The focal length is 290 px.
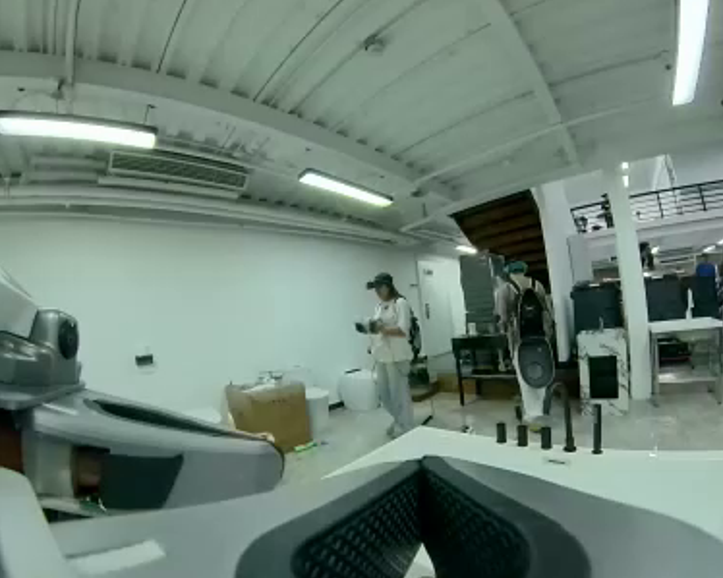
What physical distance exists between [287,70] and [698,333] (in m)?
4.133

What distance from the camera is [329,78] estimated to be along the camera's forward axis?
192.3 cm

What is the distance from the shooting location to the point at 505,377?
2.948 m

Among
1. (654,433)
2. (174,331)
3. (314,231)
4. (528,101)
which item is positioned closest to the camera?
(654,433)

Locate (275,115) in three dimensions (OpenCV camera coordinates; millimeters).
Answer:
(-711, -1356, 2162)

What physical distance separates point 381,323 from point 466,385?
190.7 centimetres

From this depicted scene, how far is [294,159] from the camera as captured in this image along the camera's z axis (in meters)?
2.934

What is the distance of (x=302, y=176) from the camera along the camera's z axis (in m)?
2.668

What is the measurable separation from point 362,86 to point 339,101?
0.238m

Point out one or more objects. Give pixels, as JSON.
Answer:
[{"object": "tub", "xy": [681, 495]}]

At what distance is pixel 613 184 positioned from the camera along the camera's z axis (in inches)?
92.73

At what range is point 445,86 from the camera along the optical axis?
197.1cm

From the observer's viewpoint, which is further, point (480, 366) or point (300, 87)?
point (480, 366)

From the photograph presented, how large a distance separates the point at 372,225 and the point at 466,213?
5.055 ft

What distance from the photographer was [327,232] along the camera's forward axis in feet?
14.071

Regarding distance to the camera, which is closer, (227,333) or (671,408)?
(671,408)

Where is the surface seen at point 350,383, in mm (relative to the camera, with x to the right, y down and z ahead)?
(-170, 1272, 3816)

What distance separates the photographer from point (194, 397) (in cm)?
297.4
